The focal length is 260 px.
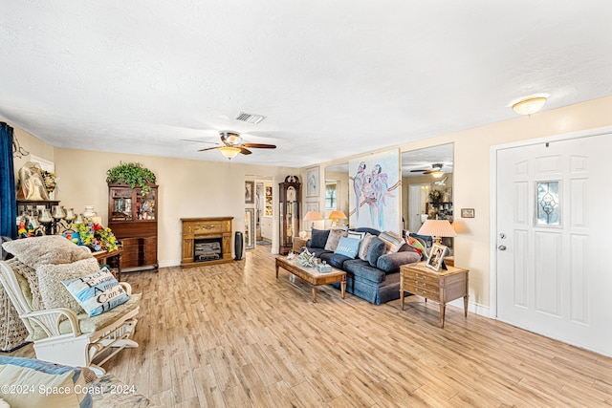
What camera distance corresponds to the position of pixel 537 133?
2979mm

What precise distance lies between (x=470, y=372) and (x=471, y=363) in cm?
15

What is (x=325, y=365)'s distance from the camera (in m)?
2.35

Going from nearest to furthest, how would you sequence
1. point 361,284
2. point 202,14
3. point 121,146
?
point 202,14 → point 361,284 → point 121,146

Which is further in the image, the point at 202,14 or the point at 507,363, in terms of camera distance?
the point at 507,363

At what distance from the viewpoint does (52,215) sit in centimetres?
338

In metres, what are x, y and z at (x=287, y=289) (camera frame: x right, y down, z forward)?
(-0.31, 1.43, 4.39)

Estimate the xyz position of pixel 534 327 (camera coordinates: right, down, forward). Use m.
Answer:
(2.61, 1.41, 3.00)

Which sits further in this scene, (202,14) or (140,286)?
(140,286)

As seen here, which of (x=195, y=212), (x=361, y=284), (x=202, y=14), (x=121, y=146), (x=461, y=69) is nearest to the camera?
(x=202, y=14)

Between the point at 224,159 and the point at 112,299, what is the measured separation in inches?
166

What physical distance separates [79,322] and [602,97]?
5216mm

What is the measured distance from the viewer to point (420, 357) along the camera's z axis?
246 cm

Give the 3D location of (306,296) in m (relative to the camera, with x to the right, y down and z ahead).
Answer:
(0.01, 1.43, 4.03)

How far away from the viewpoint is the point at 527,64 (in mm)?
1961

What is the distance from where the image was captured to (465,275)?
3363mm

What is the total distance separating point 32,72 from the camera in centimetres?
207

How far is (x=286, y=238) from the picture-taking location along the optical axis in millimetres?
7273

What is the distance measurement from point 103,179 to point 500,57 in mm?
6453

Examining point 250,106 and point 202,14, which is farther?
point 250,106

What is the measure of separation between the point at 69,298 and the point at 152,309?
4.52 feet

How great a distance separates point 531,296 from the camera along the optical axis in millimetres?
3031

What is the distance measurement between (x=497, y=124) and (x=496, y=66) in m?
1.64
